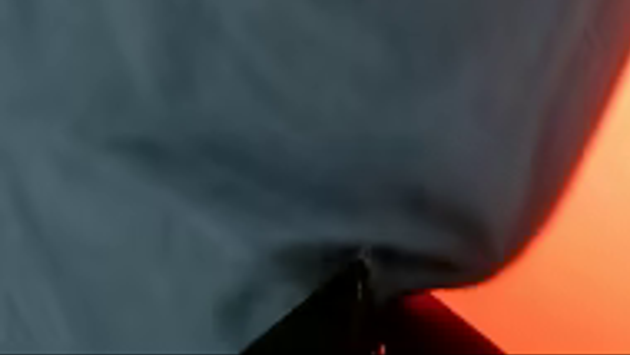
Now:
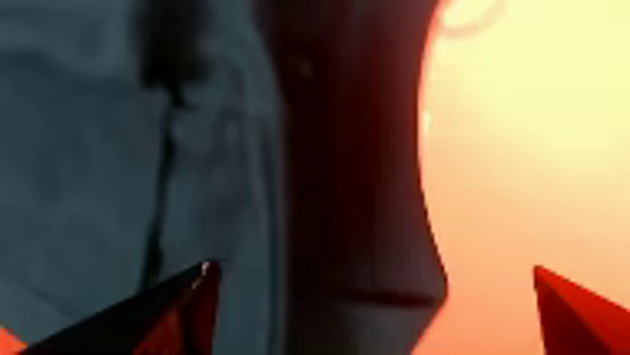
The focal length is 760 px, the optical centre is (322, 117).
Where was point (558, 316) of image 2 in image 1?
on the gripper
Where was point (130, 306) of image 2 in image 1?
on the gripper
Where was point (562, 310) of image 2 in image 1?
on the gripper
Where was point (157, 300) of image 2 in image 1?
on the gripper
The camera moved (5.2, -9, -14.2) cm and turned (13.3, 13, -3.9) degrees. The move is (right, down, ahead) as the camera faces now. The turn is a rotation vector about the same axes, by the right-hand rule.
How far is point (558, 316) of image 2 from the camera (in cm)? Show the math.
In image 1: it moves with the camera, so can't triangulate
Depth ≈ 17.1 cm
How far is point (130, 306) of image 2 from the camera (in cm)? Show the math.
In image 1: it moves with the camera, so can't triangulate
Depth ≈ 15.9 cm
